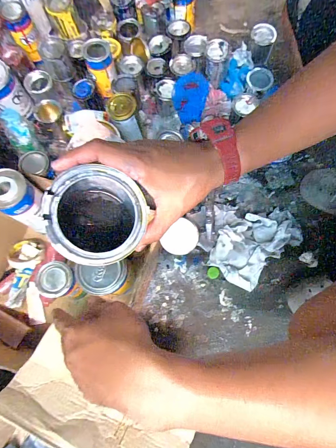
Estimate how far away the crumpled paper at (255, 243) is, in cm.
65.9
